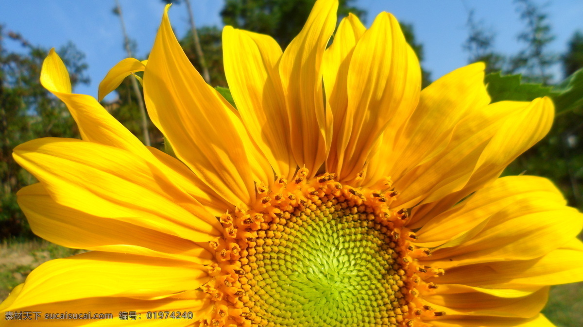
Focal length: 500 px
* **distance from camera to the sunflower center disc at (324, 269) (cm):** 23.8
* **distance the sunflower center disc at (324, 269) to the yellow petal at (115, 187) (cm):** 10.2
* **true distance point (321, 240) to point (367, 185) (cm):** 3.5
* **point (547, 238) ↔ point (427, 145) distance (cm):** 6.4
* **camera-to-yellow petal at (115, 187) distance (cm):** 19.8
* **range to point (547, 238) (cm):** 21.6
